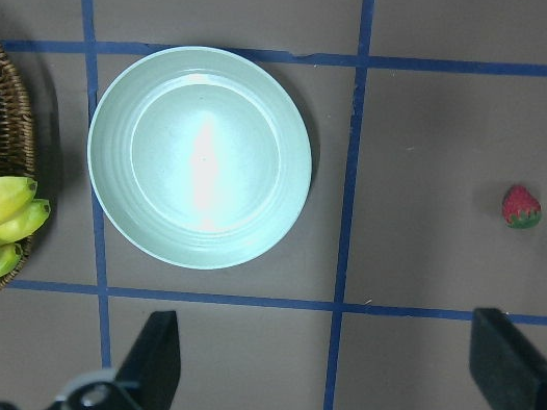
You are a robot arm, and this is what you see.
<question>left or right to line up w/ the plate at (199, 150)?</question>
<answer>left</answer>
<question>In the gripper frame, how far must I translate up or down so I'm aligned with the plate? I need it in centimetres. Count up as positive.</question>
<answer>2.5</answer>
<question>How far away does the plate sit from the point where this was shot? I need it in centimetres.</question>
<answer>44.6</answer>
